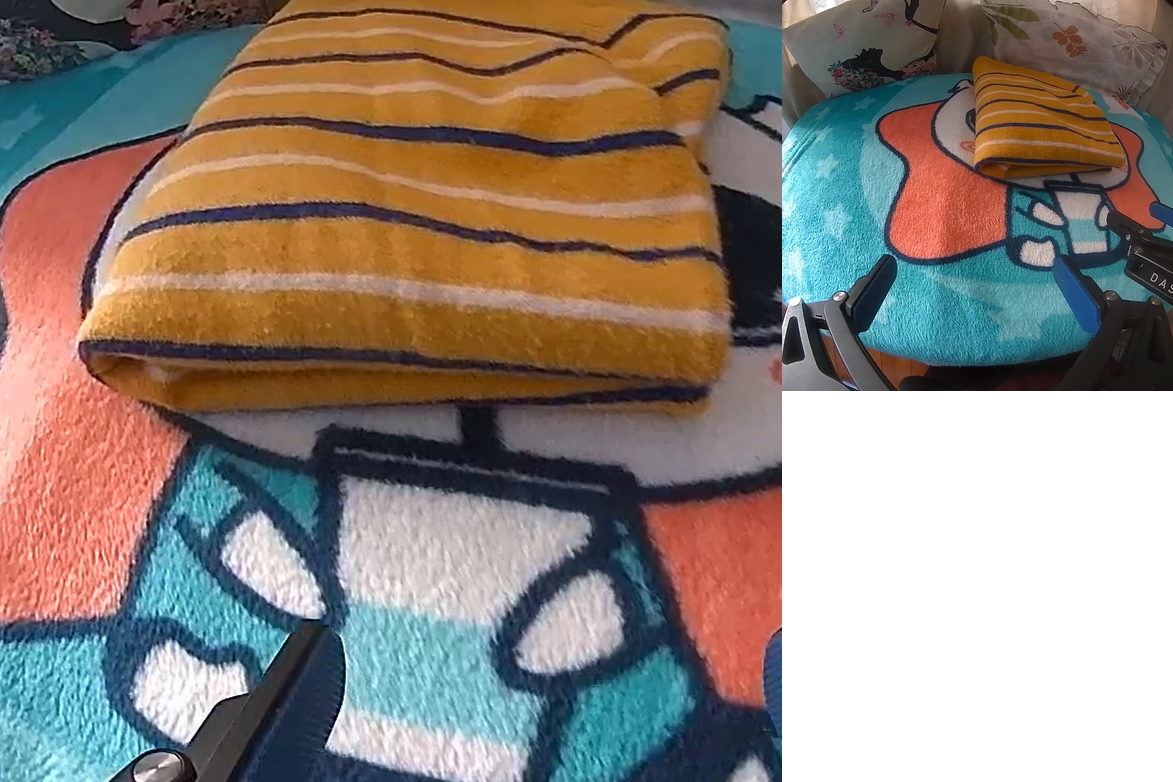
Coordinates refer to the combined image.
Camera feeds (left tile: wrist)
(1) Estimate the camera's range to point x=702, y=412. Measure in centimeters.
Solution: roughly 19.8 centimeters
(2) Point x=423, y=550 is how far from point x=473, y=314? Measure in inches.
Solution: roughly 2.7 inches
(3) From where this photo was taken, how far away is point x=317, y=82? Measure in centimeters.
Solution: roughly 23.2 centimeters
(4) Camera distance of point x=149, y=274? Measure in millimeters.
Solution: roughly 209 millimeters
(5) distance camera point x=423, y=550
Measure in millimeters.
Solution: roughly 193 millimeters
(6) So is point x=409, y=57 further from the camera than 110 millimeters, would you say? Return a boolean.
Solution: true
